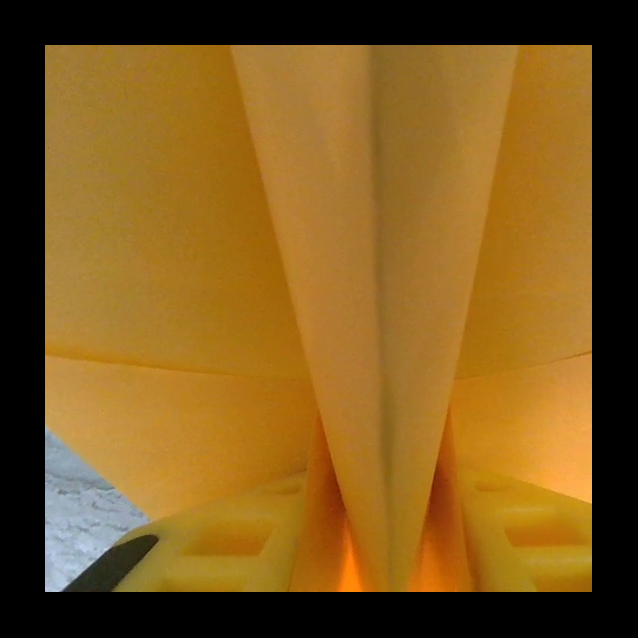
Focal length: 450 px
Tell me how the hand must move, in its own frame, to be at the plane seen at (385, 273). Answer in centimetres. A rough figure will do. 0 cm left, 5 cm up, 1 cm back
